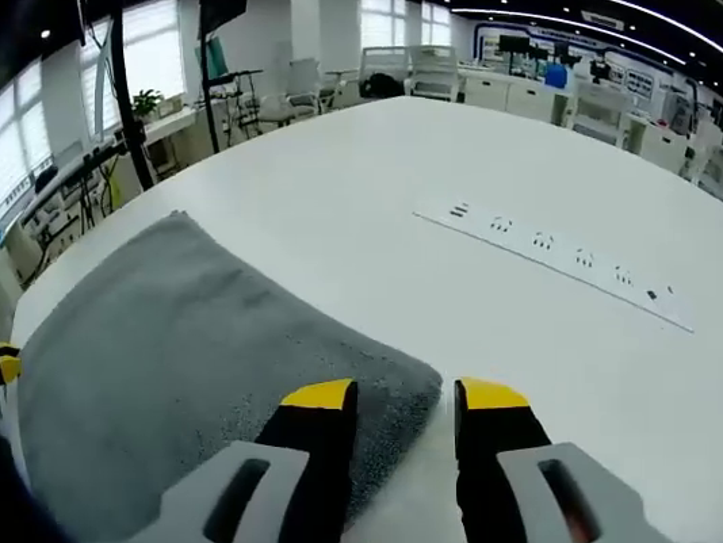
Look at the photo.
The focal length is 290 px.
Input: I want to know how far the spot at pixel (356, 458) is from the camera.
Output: 4.3 inches
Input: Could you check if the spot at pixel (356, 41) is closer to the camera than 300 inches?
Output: yes
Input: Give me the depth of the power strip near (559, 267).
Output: 7.5 inches
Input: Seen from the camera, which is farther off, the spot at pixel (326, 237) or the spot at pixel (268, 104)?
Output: the spot at pixel (268, 104)
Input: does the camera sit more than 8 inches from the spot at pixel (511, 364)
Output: no
